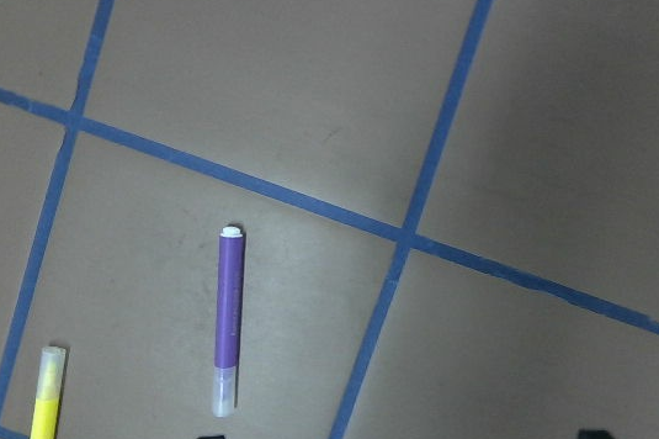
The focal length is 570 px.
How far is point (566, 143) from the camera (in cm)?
38.4
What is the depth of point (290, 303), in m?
0.41
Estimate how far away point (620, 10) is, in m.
0.37
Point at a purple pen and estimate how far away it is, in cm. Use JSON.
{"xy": [232, 238], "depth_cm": 39.0}
